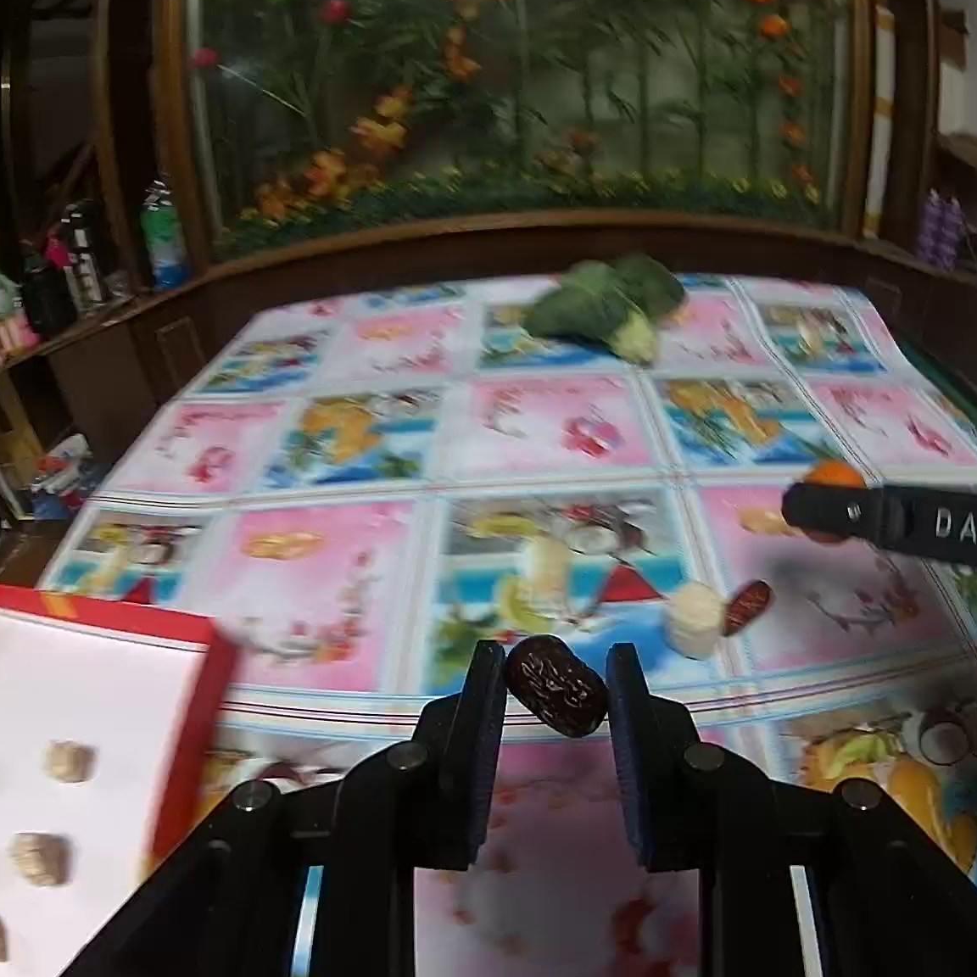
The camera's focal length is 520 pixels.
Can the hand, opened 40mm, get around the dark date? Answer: Yep
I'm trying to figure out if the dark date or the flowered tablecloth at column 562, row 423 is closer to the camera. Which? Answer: The dark date
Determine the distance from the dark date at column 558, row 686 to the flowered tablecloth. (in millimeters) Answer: Around 274mm
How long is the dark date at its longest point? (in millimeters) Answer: Around 27mm
